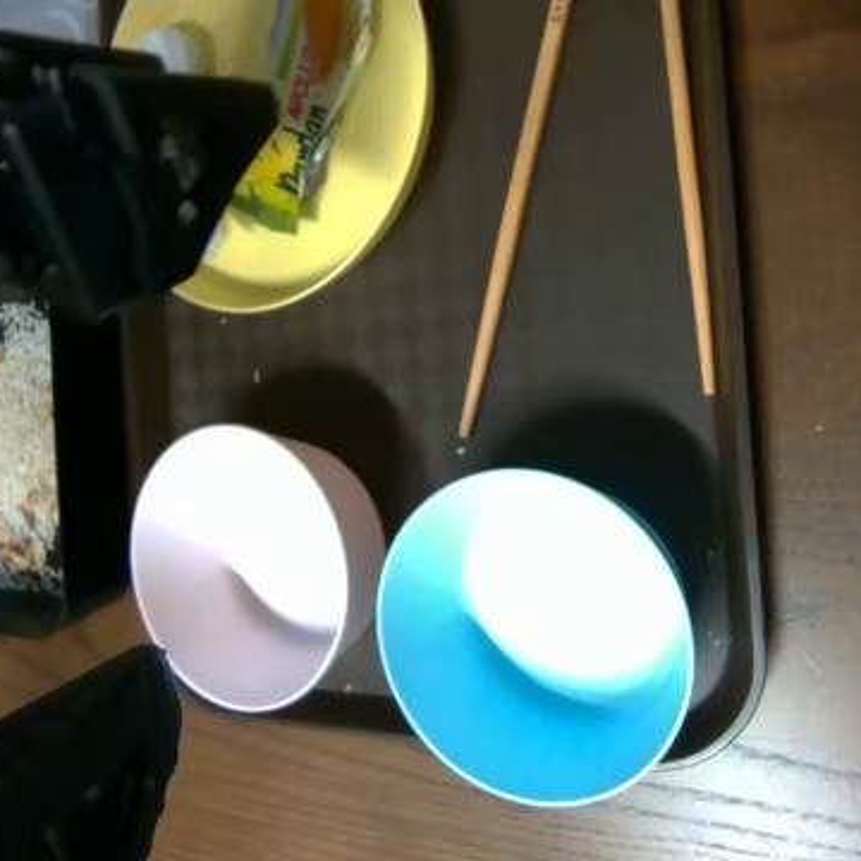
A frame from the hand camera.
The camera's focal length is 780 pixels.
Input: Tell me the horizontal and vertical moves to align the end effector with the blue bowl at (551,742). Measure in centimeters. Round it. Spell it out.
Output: right one centimetre, down sixteen centimetres
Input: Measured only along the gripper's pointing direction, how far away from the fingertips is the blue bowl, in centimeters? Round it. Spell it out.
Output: fifteen centimetres
